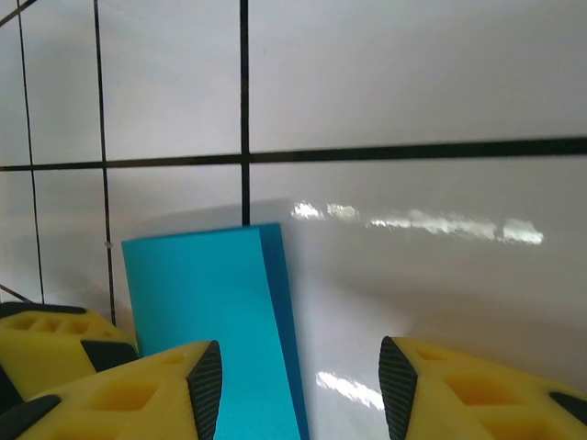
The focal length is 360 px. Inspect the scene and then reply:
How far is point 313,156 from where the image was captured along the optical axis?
110 millimetres

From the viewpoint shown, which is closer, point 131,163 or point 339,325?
point 339,325

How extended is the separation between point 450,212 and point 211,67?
0.320 ft

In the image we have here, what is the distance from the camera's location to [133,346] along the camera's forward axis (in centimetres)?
16.3

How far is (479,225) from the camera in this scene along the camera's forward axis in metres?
0.085

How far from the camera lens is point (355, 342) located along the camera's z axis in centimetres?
10.7

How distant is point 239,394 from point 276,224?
6.4cm

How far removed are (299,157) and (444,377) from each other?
7.2 cm

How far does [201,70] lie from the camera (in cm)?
13.6

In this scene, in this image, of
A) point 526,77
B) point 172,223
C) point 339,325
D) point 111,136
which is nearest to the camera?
point 526,77

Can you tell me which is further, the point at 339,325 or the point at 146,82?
the point at 146,82

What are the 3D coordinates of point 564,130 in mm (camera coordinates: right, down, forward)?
(55, -18, 74)

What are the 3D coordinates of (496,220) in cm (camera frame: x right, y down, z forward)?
(4.6, 0.0, 8.3)

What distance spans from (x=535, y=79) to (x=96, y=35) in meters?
0.191

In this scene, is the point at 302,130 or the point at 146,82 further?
the point at 146,82

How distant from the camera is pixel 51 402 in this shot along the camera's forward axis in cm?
6.2

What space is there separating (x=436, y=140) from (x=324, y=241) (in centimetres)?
4.2

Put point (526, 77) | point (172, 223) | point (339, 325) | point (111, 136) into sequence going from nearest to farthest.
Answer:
point (526, 77), point (339, 325), point (172, 223), point (111, 136)

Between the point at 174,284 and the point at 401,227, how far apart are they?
94mm

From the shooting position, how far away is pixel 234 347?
127 millimetres

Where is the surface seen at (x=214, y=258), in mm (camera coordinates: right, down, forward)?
(-28, 14, 128)

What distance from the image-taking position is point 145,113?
6.28 inches

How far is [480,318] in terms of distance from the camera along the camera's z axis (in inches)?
3.39
